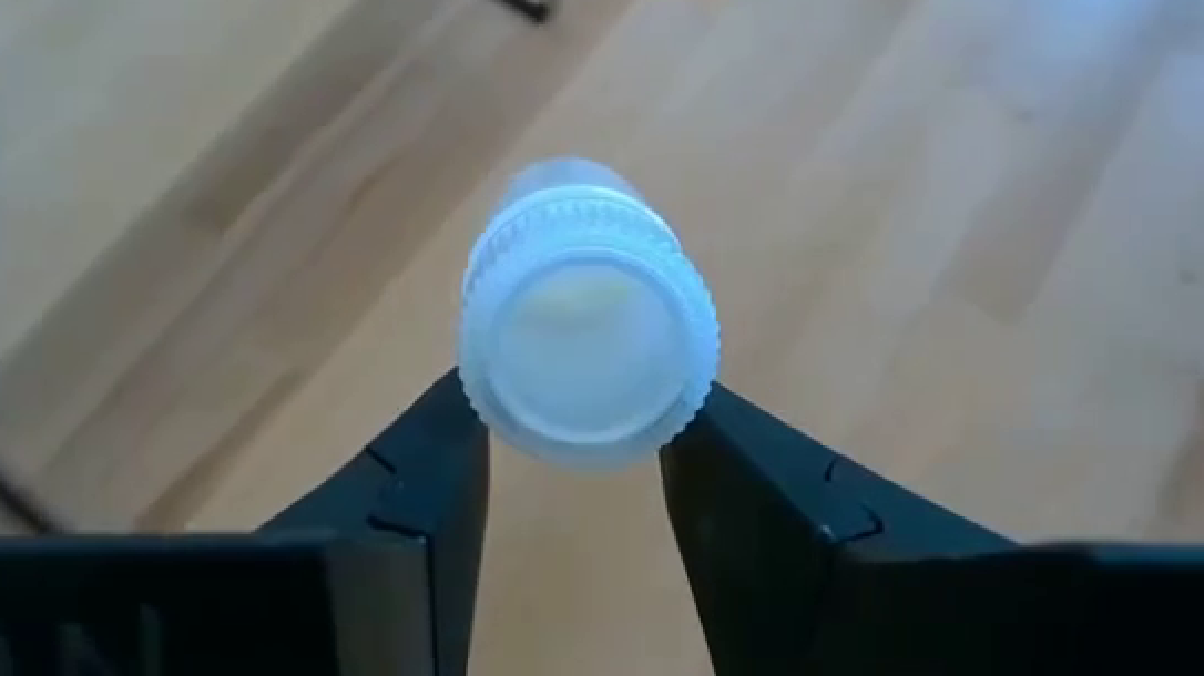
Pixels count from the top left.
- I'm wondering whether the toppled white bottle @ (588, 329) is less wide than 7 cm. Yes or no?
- yes
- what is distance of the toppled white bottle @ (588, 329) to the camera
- around 3.1 in
